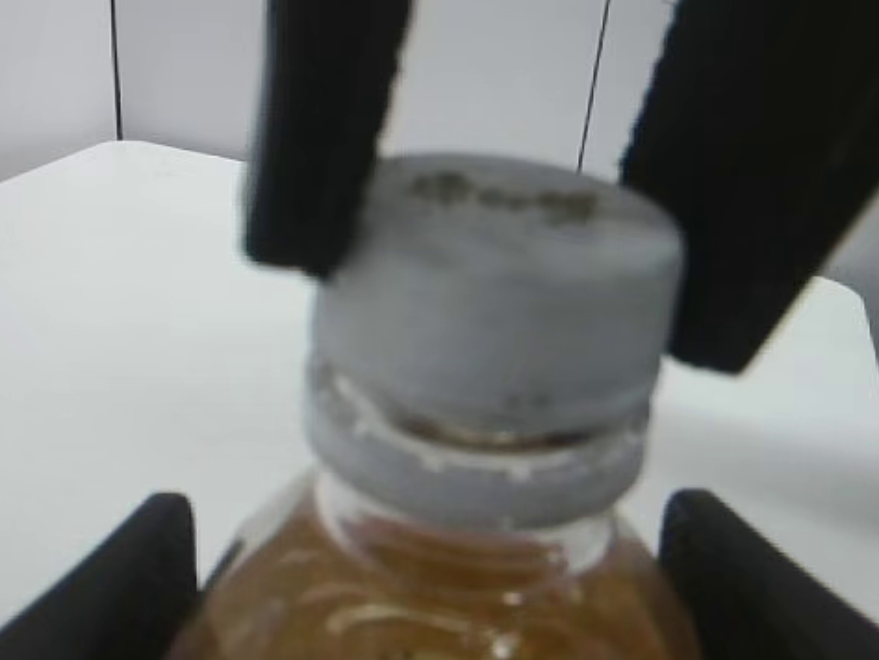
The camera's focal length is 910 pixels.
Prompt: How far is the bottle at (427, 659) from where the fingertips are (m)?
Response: 0.040 meters in a straight line.

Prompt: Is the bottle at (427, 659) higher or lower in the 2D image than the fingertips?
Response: In the 2D image, the bottle at (427, 659) appears lower than the fingertips.

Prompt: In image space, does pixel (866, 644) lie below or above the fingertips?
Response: Pixel (866, 644) appears below the fingertips in the photo.

